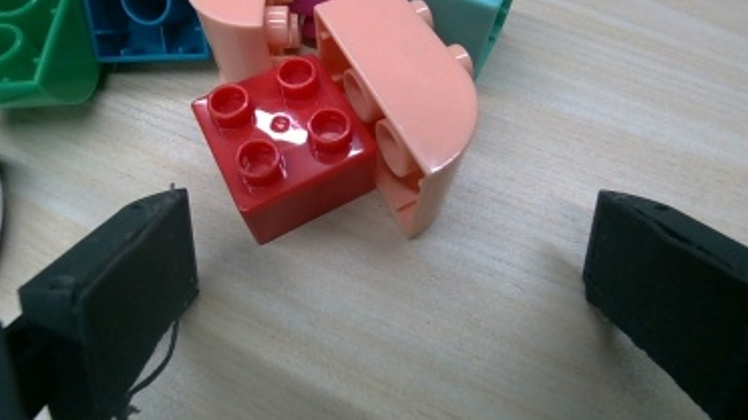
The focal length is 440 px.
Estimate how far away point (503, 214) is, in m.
0.11
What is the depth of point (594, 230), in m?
0.08
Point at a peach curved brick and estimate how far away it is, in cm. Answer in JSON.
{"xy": [411, 91], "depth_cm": 8.4}
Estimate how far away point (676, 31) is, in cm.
13.5
